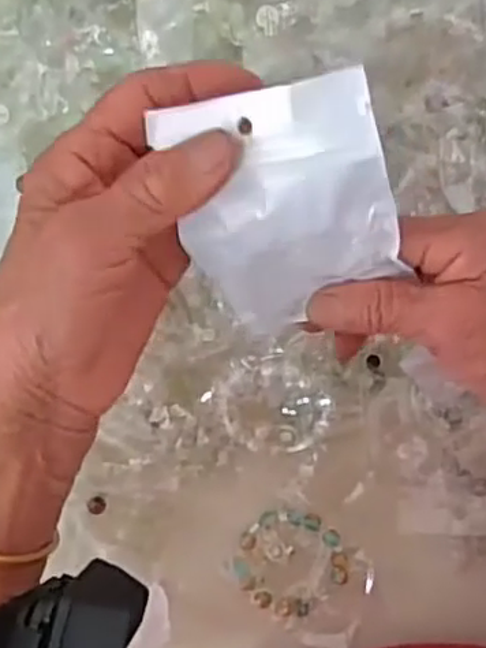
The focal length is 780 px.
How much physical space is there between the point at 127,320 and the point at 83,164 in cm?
5.7

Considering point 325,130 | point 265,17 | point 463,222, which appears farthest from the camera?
point 265,17

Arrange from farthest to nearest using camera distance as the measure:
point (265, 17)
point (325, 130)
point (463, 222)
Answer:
point (265, 17), point (463, 222), point (325, 130)

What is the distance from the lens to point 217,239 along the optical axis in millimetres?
282

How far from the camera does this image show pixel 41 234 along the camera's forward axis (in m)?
0.251

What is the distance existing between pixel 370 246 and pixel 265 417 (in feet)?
0.503

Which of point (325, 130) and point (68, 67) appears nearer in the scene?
point (325, 130)

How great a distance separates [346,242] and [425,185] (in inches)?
4.50

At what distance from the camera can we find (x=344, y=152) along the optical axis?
24.9cm

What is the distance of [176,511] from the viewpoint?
16.86 inches

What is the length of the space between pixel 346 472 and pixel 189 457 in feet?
0.281

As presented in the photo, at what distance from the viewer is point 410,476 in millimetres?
414

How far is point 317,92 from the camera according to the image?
0.241 m

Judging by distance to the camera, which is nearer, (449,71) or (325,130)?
(325,130)

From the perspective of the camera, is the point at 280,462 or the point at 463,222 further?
the point at 280,462

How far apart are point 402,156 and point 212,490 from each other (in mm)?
202

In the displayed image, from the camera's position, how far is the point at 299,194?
0.261 m

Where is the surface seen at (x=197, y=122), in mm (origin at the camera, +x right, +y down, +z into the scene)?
(-15, -67, 260)

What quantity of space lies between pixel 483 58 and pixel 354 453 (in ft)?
0.691

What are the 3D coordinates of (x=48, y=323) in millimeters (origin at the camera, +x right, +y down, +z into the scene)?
(-60, 0, 247)

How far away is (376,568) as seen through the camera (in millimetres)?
435

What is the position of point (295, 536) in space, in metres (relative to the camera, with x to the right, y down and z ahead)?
(0.030, 0.117, 0.431)

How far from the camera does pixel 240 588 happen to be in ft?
1.424
